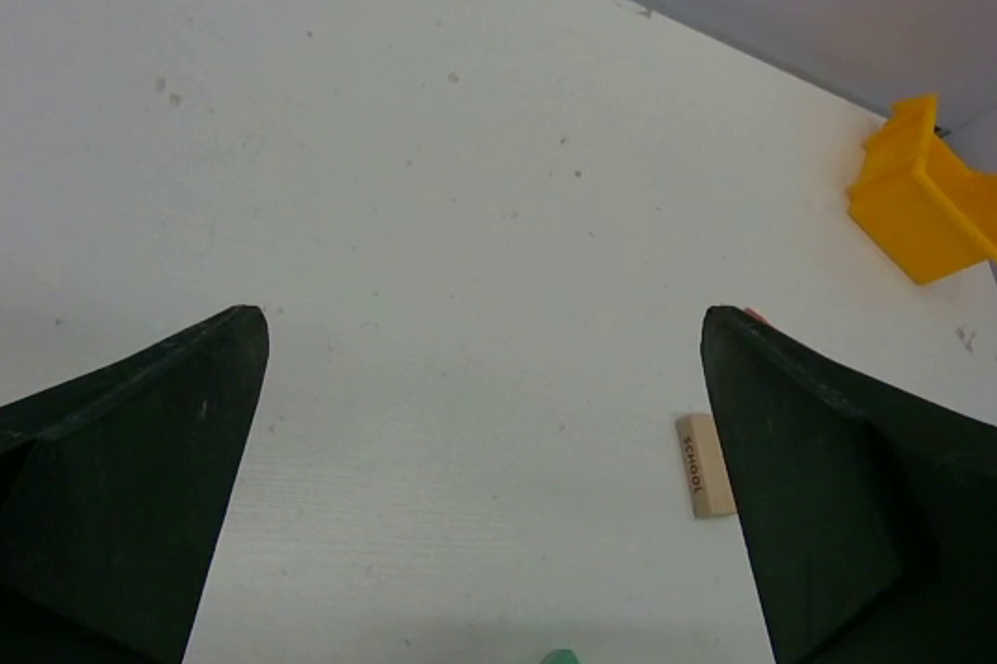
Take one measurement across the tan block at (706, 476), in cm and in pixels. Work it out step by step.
Real size ≈ 6.0 cm
Edge pixels: (692, 414), (716, 515)
Size in pixels = √((716 − 692)² + (515 − 414)²) = 104 px
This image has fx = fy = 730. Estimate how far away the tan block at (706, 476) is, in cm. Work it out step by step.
Distance = focal length × real size ÷ size in pixels = 730 × 6.0 ÷ 104 = 42.1 cm
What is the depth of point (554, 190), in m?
0.49
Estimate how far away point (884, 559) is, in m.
0.08
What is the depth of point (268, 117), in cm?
40.7
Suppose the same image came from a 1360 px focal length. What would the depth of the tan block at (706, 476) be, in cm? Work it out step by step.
Distance = focal length × real size ÷ size in pixels = 1360 × 6.0 ÷ 104 = 78.5 cm
